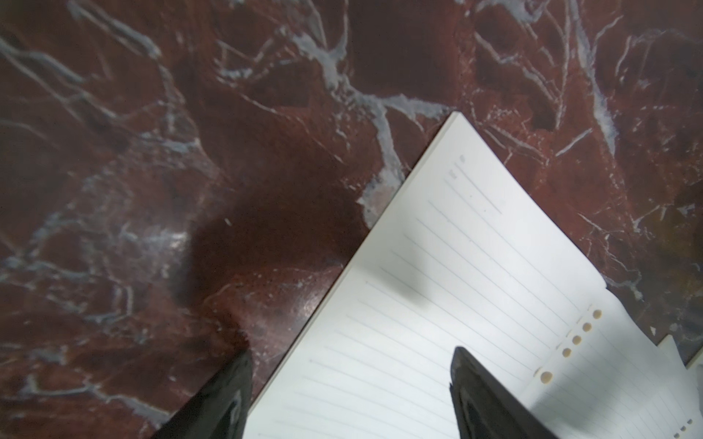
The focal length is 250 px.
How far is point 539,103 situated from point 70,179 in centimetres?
16.3

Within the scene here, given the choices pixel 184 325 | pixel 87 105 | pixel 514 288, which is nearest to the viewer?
pixel 87 105

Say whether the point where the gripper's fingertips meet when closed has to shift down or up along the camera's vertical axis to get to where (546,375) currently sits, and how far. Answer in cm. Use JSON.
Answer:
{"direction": "down", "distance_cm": 4.4}

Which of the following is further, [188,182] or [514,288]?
[514,288]

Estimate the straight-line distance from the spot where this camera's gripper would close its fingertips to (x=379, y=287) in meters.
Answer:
0.03

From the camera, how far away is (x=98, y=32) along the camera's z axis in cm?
6.1

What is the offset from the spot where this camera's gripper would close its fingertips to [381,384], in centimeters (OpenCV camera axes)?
(1.5, 2.5, 2.5)

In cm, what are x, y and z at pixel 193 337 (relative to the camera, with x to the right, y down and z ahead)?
(-5.7, 4.0, 8.9)

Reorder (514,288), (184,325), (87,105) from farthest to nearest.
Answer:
(514,288), (184,325), (87,105)

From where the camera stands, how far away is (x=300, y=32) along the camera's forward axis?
0.07 metres

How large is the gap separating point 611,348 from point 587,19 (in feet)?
0.66

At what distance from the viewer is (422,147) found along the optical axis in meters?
0.09

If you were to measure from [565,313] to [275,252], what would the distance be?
0.548 feet

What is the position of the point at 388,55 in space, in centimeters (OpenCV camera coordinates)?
(1.2, -5.0, 8.1)

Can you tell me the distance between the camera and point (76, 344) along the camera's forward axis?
0.08 meters

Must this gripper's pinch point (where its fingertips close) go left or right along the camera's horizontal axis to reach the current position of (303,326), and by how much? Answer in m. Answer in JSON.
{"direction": "left", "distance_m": 0.019}

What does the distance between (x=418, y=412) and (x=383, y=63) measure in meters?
0.16

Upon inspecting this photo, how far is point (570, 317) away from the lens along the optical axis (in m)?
0.14

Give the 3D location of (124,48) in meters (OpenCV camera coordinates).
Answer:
(-0.058, -0.041, 0.063)

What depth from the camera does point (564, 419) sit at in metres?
0.18

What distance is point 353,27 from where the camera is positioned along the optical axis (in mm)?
76

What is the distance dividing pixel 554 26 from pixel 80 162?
0.537ft

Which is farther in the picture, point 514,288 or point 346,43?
point 514,288

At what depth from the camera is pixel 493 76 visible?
93 mm

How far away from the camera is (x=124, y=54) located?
0.06m

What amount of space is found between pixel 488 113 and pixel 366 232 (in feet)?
0.21

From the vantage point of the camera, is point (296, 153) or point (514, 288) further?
point (514, 288)
